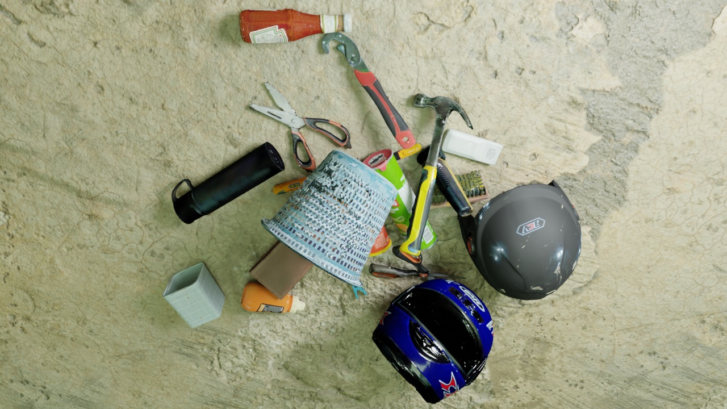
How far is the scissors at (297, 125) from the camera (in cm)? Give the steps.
Opposite edges: (265, 86), (350, 135)
True size parallel to the image plane ≈ 20.2 cm
Apparent size = √((350 - 265)² + (135 - 86)²) = 98 px
Focal length ≈ 520 px
Distance from the camera = focal length · true size / apparent size = 520 · 20.2 / 98 = 107.2 cm
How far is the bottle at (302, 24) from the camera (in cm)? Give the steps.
Opposite edges: (239, 26), (351, 24)
True size parallel to the image plane ≈ 20.8 cm
Apparent size = √((351 - 239)² + (26 - 24)²) = 112 px
Distance from the camera = focal length · true size / apparent size = 520 · 20.8 / 112 = 96.6 cm
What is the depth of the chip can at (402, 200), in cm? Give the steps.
Opposite edges: (377, 151), (425, 249)
True size parallel to the image plane ≈ 23.4 cm
Apparent size = √((425 - 377)² + (249 - 151)²) = 109 px
Distance from the camera = focal length · true size / apparent size = 520 · 23.4 / 109 = 111.6 cm
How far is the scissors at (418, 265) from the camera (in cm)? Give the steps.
Opposite edges: (372, 274), (463, 277)
True size parallel to the image plane ≈ 20.7 cm
Apparent size = √((463 - 372)² + (277 - 274)²) = 91 px
Distance from the camera = focal length · true size / apparent size = 520 · 20.7 / 91 = 118.3 cm
